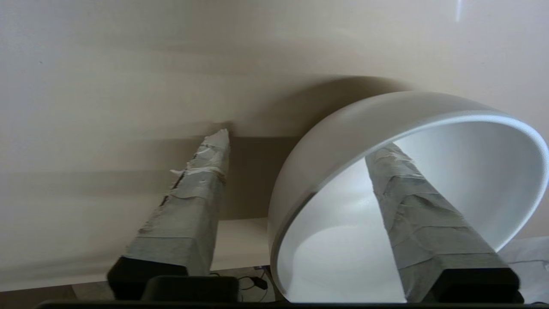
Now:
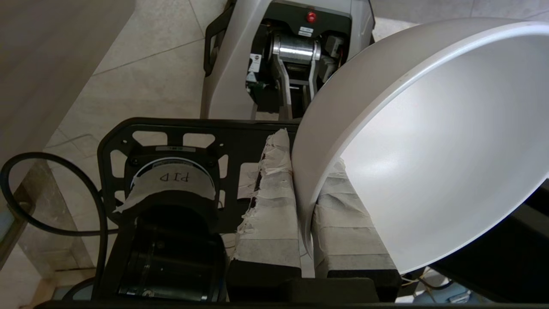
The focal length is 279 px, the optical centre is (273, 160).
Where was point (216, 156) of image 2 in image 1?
out of view
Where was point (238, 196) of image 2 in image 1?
out of view
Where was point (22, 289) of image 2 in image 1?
out of view
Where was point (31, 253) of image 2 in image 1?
out of view
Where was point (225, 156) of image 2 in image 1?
out of view
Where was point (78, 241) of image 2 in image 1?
out of view
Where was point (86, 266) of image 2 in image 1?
out of view
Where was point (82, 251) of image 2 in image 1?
out of view
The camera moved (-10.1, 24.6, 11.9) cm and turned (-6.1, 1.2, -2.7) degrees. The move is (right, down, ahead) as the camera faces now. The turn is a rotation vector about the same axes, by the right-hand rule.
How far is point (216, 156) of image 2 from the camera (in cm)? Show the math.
Match in image 1: out of view, so can't triangulate
Estimated depth ≈ 31.2 cm
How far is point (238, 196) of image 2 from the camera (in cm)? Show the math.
Match in image 1: out of view, so can't triangulate
Estimated depth ≈ 35.1 cm
